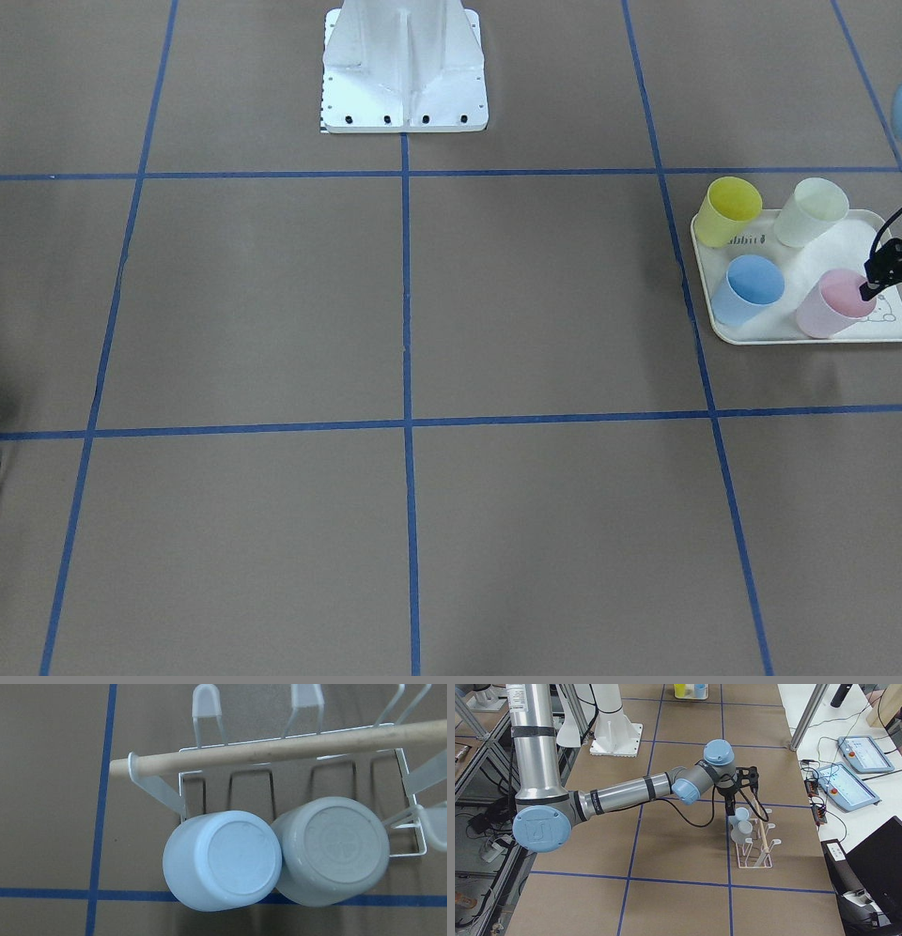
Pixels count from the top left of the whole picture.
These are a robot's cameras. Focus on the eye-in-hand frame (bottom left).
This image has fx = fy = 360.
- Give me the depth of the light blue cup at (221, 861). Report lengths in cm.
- The light blue cup at (221, 861) sits about 21.6 centimetres away.
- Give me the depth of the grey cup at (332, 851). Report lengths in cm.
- The grey cup at (332, 851) sits about 20.7 centimetres away.
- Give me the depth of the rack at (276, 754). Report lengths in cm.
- The rack at (276, 754) sits about 21.3 centimetres away.
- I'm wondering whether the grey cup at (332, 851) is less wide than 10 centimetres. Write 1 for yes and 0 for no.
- 1
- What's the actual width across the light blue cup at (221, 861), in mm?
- I'd say 57 millimetres.
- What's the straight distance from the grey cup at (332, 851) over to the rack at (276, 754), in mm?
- It's about 64 millimetres.
